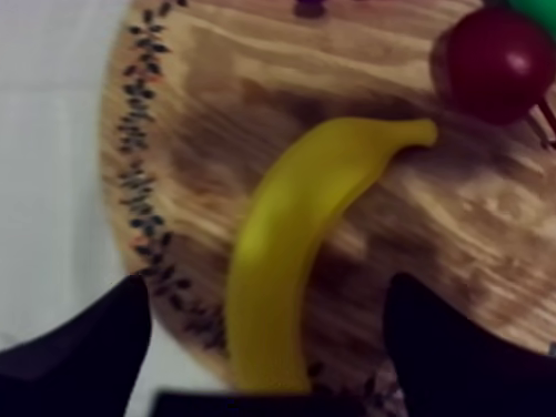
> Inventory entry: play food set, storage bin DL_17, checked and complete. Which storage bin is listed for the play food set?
DL_17
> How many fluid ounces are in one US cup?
There are 8 US fluid ounces in one US cup.
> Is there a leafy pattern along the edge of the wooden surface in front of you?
Yes, a dark leafy pattern runs along its edge.
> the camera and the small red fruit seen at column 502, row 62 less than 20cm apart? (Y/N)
Y.
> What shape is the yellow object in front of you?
Long and curved
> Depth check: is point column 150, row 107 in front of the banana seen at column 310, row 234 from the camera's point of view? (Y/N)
N.
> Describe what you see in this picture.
A yellow banana lies on a wood-grained board with a leafy border, with a shiny dark red round object nearby and dark gripper fingers at the bottom.
